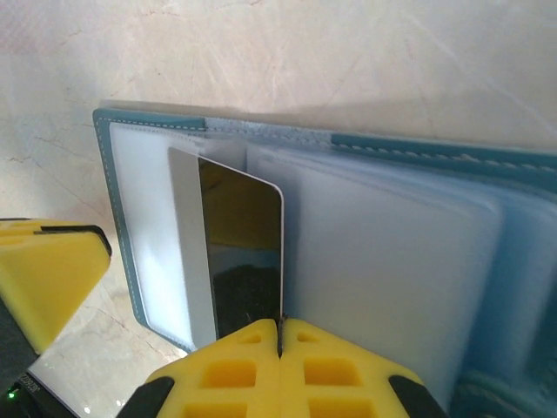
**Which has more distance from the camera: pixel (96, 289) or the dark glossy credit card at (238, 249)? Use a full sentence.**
Between the dark glossy credit card at (238, 249) and pixel (96, 289), the object deeper in the scene is pixel (96, 289).

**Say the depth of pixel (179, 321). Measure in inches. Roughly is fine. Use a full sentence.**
In camera coordinates, pixel (179, 321) has a depth of 6 in.

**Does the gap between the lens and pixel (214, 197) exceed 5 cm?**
Yes

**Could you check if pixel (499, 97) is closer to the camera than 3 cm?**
No

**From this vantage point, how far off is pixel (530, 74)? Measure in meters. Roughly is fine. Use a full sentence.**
The z-distance from the camera to pixel (530, 74) is 0.06 m.

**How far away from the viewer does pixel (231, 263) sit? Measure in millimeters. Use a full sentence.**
Seen from the camera, pixel (231, 263) lies at a depth of 107 mm.

